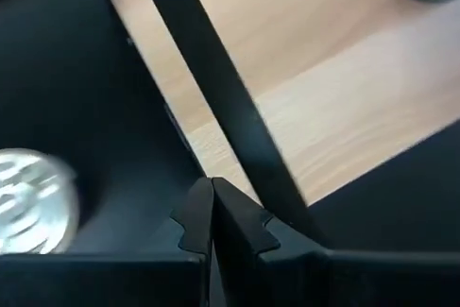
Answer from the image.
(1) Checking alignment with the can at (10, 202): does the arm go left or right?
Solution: Left
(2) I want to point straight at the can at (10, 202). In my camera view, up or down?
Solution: Down
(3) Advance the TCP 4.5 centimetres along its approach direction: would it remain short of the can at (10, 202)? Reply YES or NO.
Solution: YES
